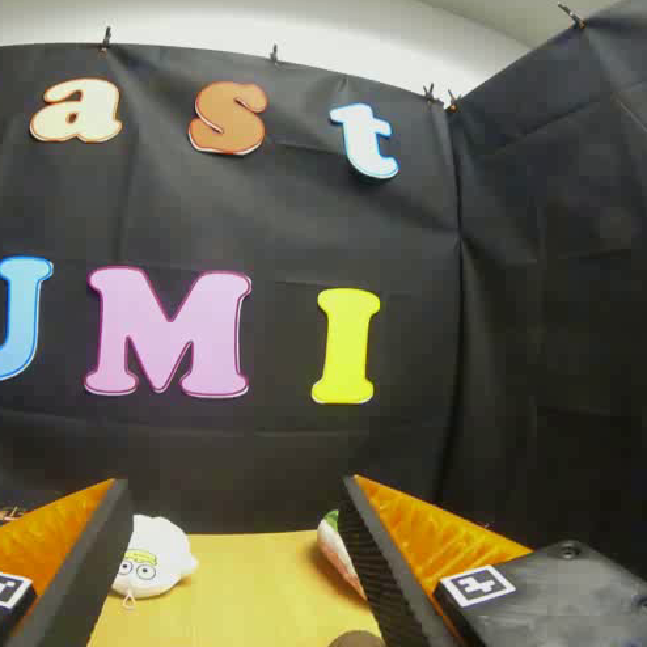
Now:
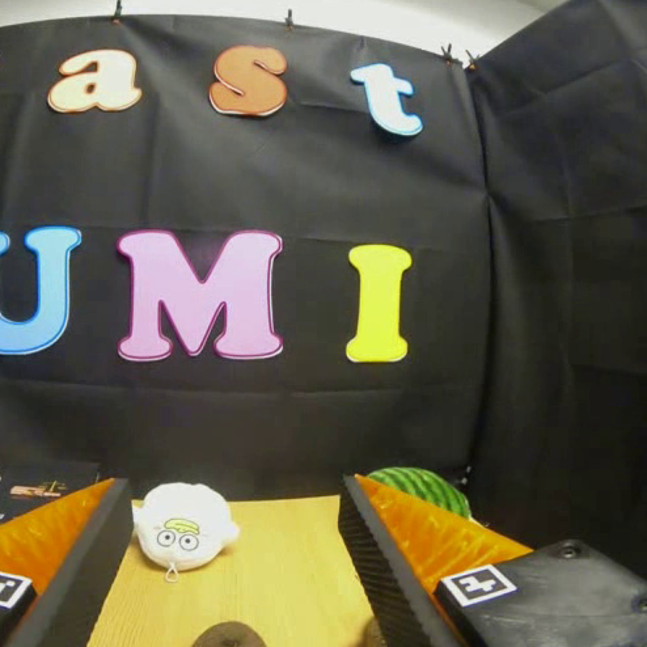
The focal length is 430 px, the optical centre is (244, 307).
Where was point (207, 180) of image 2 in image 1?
[181, 217]
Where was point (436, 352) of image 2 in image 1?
[403, 396]
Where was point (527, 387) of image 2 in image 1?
[492, 428]
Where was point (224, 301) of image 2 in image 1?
[191, 340]
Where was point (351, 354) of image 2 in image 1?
[317, 395]
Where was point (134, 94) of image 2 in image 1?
[114, 127]
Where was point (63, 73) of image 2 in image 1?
[47, 101]
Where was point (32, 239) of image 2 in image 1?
[4, 267]
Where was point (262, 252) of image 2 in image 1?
[231, 292]
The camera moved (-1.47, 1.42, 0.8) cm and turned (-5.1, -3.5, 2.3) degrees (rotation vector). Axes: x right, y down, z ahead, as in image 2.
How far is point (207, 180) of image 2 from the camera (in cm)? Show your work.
Match in image 1: (181, 217)
Lens distortion: too large to triangulate
Depth by eye ≈ 95.1 cm
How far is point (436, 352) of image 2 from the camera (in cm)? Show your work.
Match in image 1: (403, 396)
Lens distortion: too large to triangulate
Depth by eye ≈ 103.6 cm
